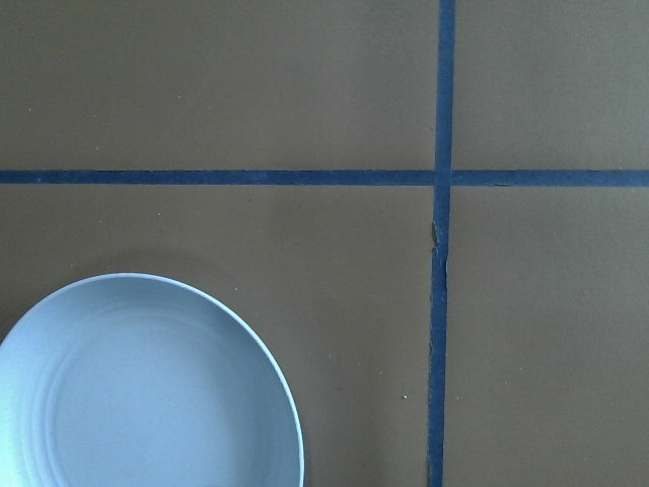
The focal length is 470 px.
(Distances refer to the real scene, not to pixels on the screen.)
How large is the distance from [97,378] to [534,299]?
0.971 ft

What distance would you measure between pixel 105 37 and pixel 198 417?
0.899 feet

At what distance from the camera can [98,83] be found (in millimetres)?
334

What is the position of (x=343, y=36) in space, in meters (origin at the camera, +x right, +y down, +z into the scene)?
(0.011, -0.135, 0.308)

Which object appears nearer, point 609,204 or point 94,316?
point 609,204

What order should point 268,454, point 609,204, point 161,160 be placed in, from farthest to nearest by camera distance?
point 161,160 > point 268,454 > point 609,204

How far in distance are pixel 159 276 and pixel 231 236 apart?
0.194ft

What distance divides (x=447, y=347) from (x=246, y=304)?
0.441 feet

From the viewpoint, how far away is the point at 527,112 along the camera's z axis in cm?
29.1

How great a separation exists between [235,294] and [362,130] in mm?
139

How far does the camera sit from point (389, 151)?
11.93 inches

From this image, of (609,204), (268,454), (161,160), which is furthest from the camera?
(161,160)

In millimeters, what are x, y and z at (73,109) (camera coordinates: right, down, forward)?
(-181, -96, 337)

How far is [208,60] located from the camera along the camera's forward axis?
32.2 centimetres

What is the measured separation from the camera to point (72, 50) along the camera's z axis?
13.27 inches

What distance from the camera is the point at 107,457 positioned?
32.5cm

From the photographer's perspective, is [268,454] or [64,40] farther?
[64,40]

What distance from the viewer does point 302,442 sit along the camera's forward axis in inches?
12.25

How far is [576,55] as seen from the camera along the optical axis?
0.287 m

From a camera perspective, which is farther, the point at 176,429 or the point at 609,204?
the point at 176,429

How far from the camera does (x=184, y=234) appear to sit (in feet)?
1.064

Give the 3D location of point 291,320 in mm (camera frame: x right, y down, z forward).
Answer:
(-23, 52, 313)

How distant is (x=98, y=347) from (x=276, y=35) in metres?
0.245
